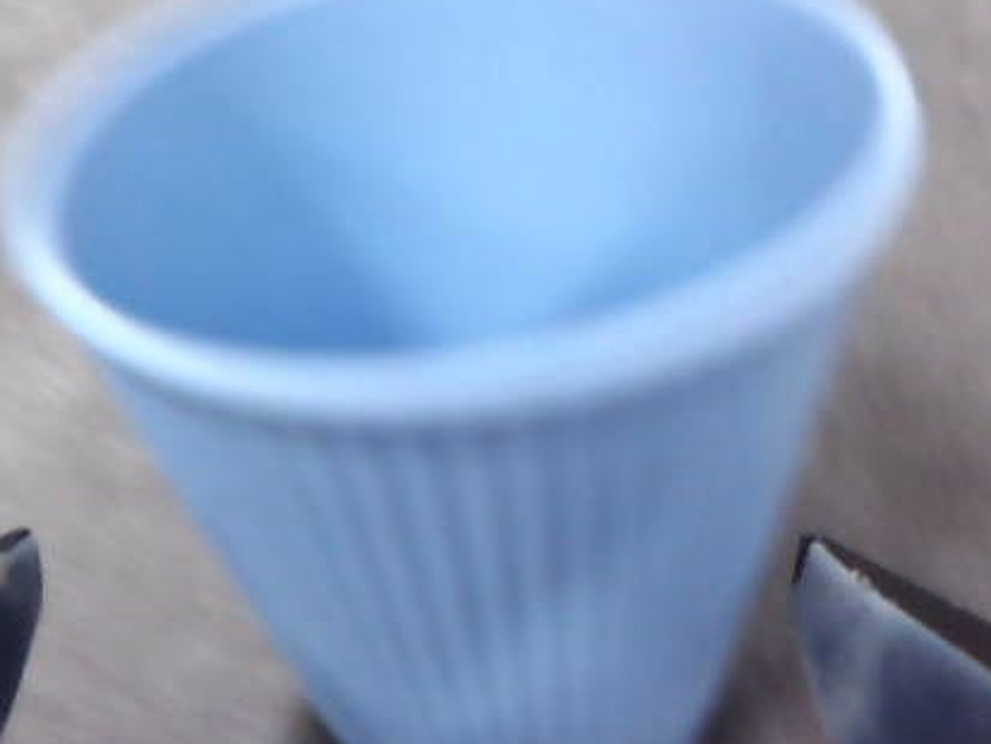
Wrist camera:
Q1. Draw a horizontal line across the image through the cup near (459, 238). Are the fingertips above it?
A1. No.

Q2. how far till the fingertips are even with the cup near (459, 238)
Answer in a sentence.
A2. The cup near (459, 238) lies ahead of the gripper tips, along the gripper axis, by 1.3 inches.

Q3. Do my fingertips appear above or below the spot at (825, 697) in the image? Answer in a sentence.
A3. In the image, the fingertips are above the spot at (825, 697).

